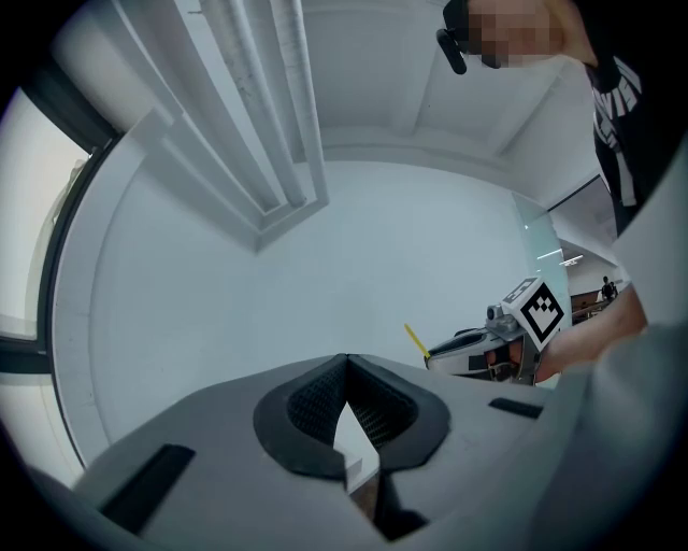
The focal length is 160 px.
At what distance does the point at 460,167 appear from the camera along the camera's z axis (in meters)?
1.53

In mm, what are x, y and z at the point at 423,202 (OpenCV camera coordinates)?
(634, -588, 1186)

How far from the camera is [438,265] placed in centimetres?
105.6

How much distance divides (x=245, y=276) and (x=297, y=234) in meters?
0.48

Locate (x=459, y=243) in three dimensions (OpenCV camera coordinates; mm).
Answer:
(880, -240, 1087)

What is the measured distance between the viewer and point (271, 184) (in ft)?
3.36

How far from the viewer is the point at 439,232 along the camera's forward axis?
43.90 inches

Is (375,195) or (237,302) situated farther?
(375,195)

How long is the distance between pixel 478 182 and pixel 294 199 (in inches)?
70.90

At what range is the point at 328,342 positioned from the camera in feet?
3.17

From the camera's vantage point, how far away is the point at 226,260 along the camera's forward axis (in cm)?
82.2

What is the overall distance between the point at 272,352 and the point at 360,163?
1.70 metres

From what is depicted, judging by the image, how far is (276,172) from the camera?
2.901 feet

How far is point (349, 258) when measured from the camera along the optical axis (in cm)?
109.2

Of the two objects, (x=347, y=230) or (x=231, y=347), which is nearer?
(x=231, y=347)

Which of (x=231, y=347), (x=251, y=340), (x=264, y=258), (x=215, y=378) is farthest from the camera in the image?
(x=264, y=258)

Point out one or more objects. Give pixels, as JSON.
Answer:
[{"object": "knife", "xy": [415, 341]}]

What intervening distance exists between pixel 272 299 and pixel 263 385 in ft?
3.58
